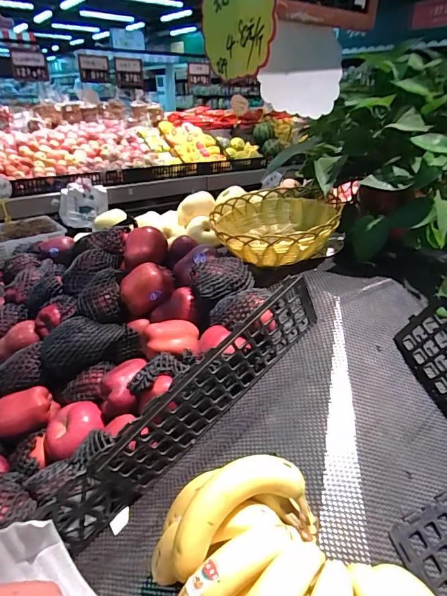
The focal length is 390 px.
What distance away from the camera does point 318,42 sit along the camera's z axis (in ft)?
2.17

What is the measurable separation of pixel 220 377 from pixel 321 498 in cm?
20.1

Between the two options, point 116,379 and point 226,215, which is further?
point 226,215

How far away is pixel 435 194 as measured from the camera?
0.71 m

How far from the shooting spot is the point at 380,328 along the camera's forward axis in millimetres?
655

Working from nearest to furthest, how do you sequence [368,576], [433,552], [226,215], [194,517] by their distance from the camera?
[368,576] → [194,517] → [433,552] → [226,215]

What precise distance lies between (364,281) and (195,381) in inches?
15.45

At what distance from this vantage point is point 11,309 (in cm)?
82.6

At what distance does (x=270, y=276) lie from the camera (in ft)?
2.49

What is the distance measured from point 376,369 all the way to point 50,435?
51.0 centimetres

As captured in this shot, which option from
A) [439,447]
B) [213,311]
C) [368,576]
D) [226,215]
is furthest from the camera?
[226,215]

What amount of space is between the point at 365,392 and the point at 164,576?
1.137ft

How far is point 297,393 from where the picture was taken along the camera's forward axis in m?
0.58

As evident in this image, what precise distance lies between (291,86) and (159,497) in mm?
681

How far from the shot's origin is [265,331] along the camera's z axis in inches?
23.09

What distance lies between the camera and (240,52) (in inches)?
23.02

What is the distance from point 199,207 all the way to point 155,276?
32.9 centimetres

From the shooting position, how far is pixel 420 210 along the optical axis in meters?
0.69

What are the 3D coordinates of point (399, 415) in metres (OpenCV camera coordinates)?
(0.249, 0.166, 0.548)

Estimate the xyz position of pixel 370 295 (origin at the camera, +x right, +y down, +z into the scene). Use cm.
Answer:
(26.7, -0.4, 70.3)

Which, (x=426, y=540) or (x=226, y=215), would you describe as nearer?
(x=426, y=540)

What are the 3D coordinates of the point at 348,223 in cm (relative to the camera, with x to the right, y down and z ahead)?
(32.8, -19.6, 101.8)

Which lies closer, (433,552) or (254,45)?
(433,552)
